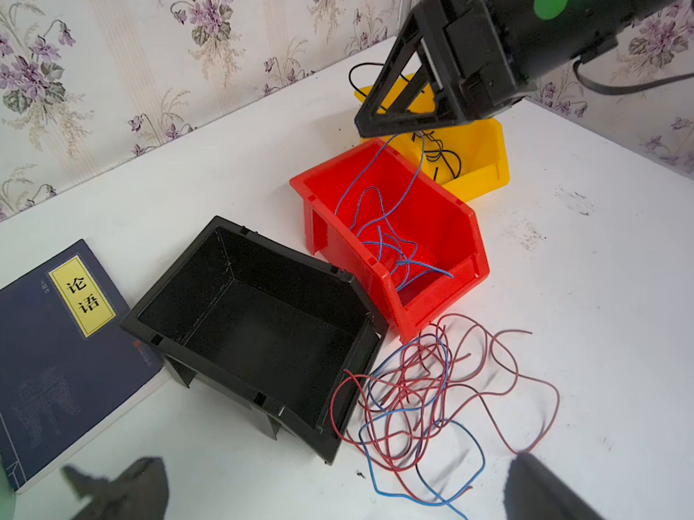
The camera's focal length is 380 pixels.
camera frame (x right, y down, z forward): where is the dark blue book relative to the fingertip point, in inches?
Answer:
(-9.6, 1.6, 9.2)
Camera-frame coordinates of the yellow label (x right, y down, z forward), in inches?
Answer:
(-9.2, 1.9, 14.2)
